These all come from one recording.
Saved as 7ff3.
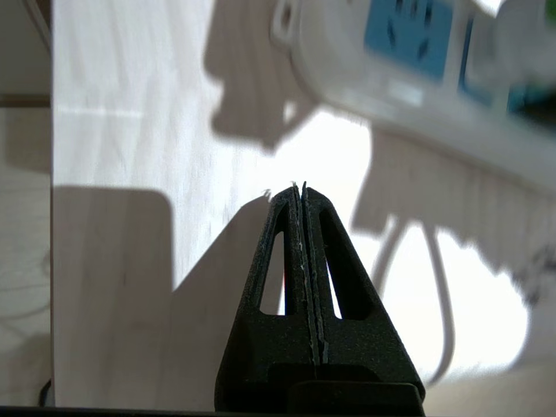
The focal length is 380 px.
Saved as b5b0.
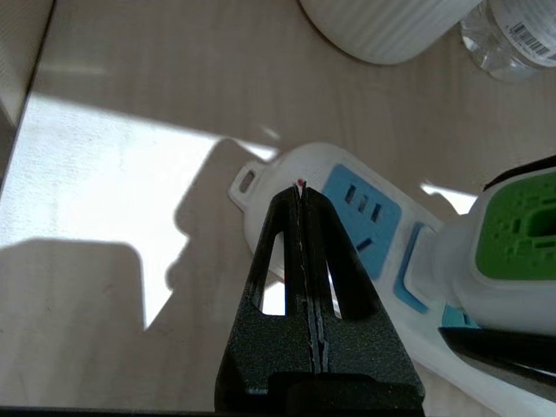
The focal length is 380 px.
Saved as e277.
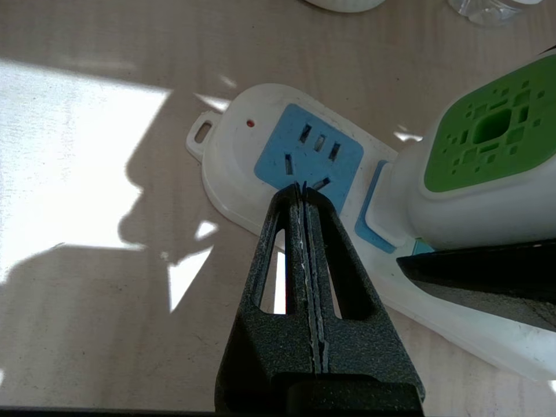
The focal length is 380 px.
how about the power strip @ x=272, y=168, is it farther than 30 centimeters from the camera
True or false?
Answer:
False.
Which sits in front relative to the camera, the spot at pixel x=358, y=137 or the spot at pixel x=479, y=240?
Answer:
The spot at pixel x=479, y=240 is closest.
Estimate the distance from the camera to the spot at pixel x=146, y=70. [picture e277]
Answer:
That's 16.7 centimeters.
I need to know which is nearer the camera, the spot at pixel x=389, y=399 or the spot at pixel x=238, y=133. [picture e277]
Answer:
The spot at pixel x=389, y=399, I think.
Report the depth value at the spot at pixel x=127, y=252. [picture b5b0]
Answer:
Close to 14.8 centimeters.
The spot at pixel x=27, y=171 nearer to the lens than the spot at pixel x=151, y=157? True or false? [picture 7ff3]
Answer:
False.
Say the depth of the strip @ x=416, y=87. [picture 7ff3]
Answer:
About 13.8 centimeters from the camera.
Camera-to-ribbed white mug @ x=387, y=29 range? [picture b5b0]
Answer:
Depth: 19.1 centimeters.
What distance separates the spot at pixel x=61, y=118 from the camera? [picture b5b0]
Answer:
14.9 centimeters or so.
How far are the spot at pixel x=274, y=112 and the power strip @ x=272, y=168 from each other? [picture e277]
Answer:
My estimate is 2.1 centimeters.
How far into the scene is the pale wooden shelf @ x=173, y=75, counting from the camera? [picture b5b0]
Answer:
Maybe 17.6 centimeters.
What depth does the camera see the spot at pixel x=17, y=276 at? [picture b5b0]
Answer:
Roughly 13.2 centimeters from the viewpoint.
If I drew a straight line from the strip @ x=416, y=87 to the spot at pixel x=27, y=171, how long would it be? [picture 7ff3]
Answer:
That's roughly 81.4 centimeters.
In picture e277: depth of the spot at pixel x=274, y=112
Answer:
14.2 centimeters, roughly.
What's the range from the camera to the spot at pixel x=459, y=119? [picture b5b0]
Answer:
About 24.0 centimeters from the camera.
